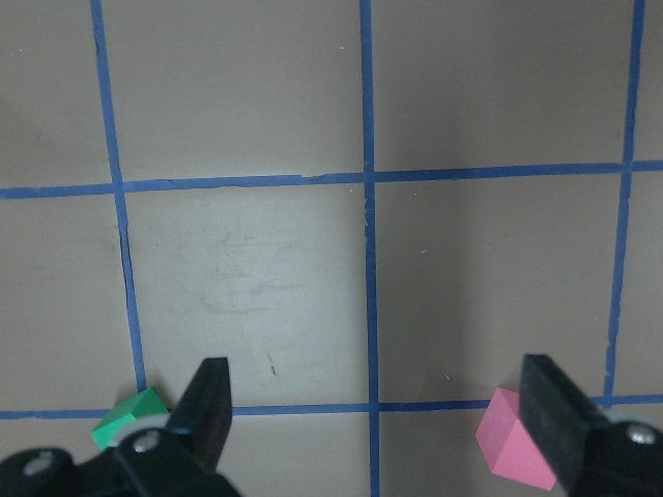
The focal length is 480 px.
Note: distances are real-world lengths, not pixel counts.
distance from the point at <4, 349> to the point at <408, 224> is roughly 43.4 cm
The point at <459, 405> and the point at <36, 89> are 51.9 cm apart.
The camera is separated from the point at <4, 349> by 49.4 cm.
The distance from the camera to the point at <459, 405> comes out to 49.7 cm.
The estimated depth of the point at <184, 200> from the camera is 46.6 cm.
